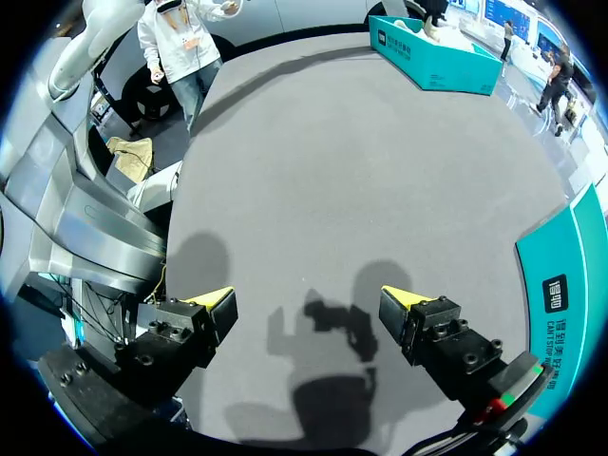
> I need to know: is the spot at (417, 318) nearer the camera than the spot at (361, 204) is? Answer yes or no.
Yes
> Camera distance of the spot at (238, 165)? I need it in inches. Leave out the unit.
14.0
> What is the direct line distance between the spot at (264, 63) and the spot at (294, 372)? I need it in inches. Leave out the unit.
34.4
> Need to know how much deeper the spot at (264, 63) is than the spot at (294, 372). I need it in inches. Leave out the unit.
14.6
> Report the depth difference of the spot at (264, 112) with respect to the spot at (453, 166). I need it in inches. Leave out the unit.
5.5
